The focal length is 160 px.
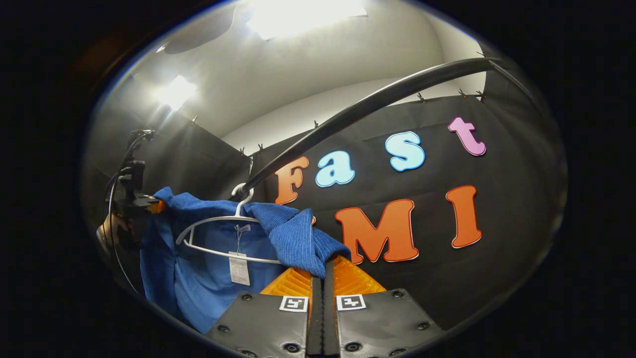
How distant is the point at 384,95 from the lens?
117mm

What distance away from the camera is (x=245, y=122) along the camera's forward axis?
221.9 centimetres

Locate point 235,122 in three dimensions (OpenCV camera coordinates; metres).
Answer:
(-1.394, -1.111, 2.160)

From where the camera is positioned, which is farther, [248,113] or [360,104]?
[248,113]

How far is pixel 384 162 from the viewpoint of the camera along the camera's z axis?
2.687 feet

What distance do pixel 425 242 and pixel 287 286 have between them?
691mm

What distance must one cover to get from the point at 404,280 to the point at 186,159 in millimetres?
1536

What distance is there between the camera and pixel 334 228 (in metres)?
0.784

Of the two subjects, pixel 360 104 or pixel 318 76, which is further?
pixel 318 76

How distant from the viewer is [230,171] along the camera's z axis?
3.738ft

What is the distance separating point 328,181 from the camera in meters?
0.938

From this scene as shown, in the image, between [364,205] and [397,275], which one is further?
[364,205]

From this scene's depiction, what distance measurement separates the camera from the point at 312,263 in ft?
0.326

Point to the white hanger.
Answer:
(223, 233)

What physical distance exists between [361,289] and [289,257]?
61mm

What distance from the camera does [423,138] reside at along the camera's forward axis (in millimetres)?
764

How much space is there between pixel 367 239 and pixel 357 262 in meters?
0.134

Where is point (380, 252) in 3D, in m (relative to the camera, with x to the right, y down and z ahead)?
(0.271, 0.358, 0.615)
